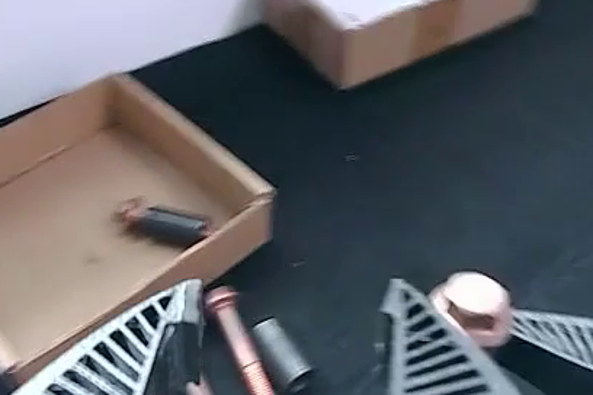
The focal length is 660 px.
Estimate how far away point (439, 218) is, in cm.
38.7
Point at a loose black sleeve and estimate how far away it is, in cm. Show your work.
Pixel: (282, 352)
Opposite edges: (262, 322), (301, 389)
Size in pixels = sqrt((301 - 262)**2 + (389 - 322)**2) = 78 px
Physical size ~ 3.8 cm
Depth = focal length * physical size / size in pixels = 660 * 3.8 / 78 = 32.2 cm
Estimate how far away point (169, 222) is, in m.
0.36
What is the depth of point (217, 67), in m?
0.48
